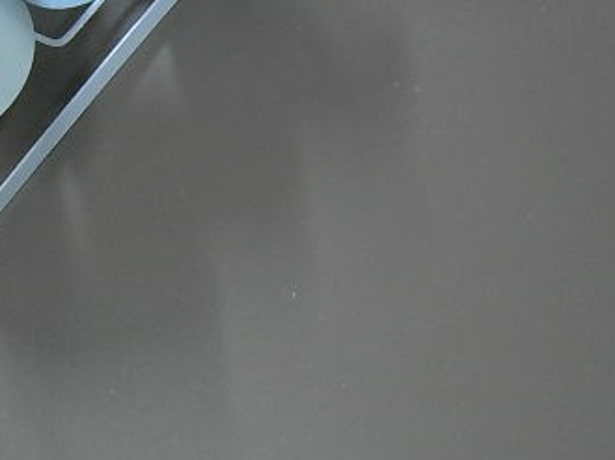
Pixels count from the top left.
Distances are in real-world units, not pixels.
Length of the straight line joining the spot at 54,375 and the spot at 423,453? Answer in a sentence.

The vector from the spot at 54,375 to the spot at 423,453 has a length of 18.4cm.

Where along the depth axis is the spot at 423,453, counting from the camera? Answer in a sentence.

The distance from the camera to the spot at 423,453 is 38.7cm.

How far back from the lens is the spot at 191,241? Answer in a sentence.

The distance from the camera to the spot at 191,241 comes out to 41.6cm.

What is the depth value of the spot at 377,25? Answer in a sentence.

The camera sees the spot at 377,25 at a depth of 40.2cm.

